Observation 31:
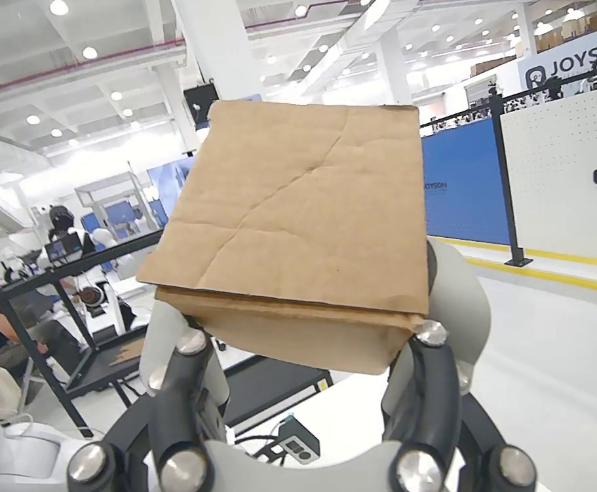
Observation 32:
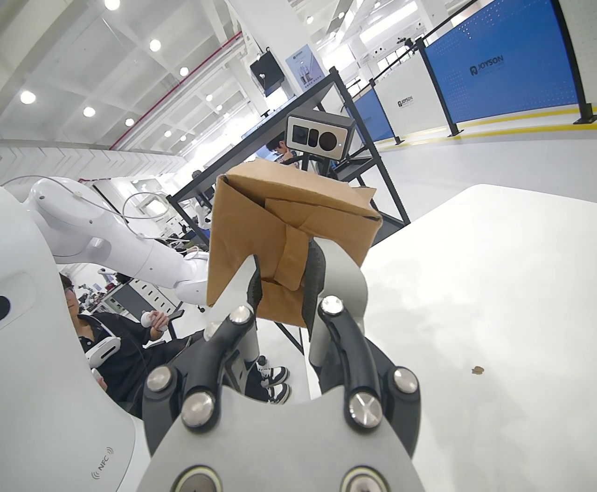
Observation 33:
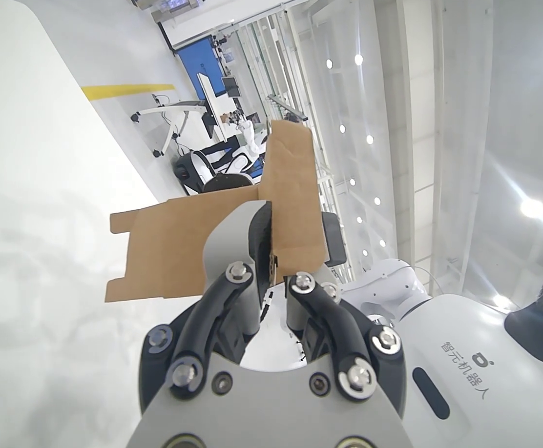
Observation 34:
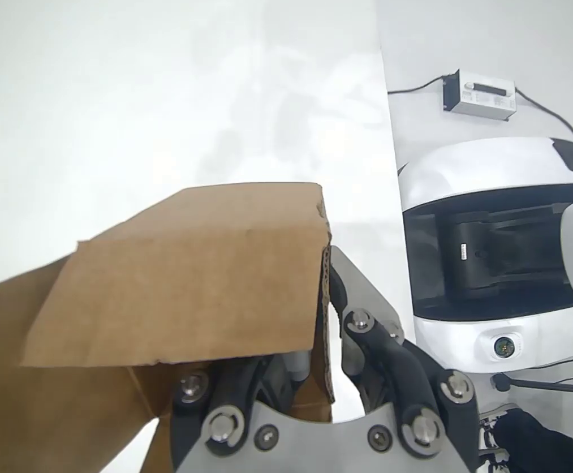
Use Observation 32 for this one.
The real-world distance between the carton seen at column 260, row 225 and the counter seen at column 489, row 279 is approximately 0.41 m.
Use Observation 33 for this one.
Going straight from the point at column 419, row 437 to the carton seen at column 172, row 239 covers 0.40 m.
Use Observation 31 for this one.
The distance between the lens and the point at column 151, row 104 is 4.99 m.
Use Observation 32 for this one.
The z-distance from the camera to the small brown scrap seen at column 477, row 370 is 0.28 m.
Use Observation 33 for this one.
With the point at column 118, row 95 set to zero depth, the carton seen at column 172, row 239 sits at -1.82 m.
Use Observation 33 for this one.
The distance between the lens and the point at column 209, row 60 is 4.87 m.
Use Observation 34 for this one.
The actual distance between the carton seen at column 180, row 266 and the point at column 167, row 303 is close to 0.01 m.
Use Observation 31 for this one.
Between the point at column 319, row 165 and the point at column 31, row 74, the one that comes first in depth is the point at column 319, row 165.
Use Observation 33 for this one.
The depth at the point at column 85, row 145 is 0.43 m.
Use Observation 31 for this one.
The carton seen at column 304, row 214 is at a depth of 0.10 m.
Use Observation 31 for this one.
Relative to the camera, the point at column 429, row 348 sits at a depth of 0.08 m.
